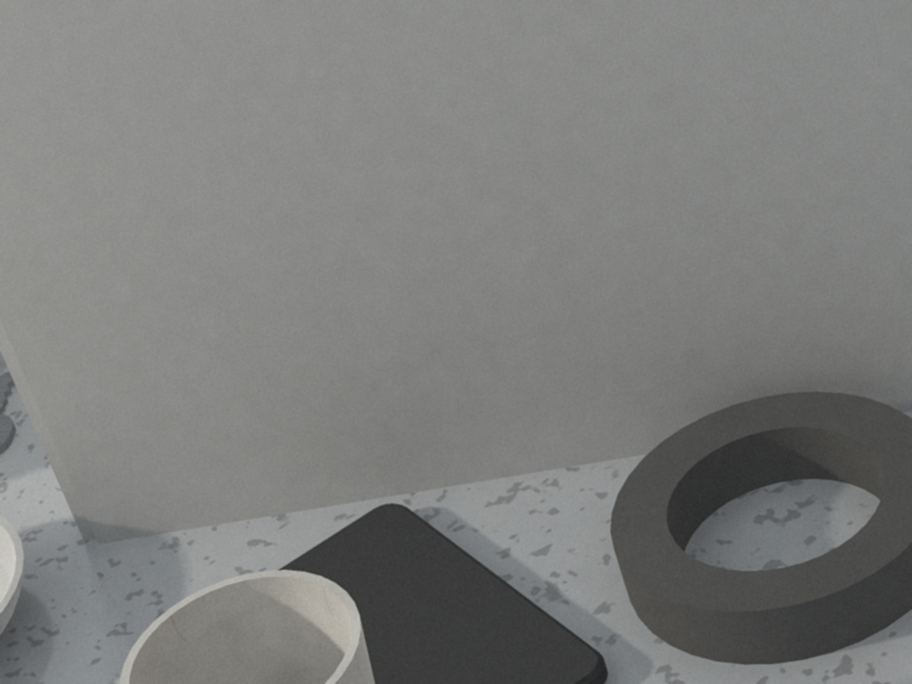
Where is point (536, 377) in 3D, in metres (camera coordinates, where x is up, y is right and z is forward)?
(-0.013, 0.029, 1.104)

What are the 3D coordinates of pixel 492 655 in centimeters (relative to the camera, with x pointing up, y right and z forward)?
(-10.8, 1.3, 104.0)

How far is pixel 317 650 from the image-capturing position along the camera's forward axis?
0.96m

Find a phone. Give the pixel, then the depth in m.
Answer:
(443, 609), 1.067 m

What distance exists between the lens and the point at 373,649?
1059 mm

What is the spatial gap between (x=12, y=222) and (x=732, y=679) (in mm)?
303

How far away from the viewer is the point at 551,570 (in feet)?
3.55

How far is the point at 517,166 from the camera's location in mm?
1051

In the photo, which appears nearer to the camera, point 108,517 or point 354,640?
point 354,640

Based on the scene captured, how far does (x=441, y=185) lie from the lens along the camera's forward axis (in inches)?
41.65

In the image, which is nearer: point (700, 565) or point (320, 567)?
point (700, 565)

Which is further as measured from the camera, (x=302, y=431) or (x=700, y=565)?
(x=302, y=431)

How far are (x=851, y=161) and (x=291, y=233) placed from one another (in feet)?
0.65

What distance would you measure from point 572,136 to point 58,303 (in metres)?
0.20

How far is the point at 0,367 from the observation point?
1.29 meters

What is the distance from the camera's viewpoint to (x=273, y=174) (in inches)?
41.75

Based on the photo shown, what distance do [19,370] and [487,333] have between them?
0.18 meters

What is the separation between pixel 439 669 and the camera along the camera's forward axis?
1.04 m
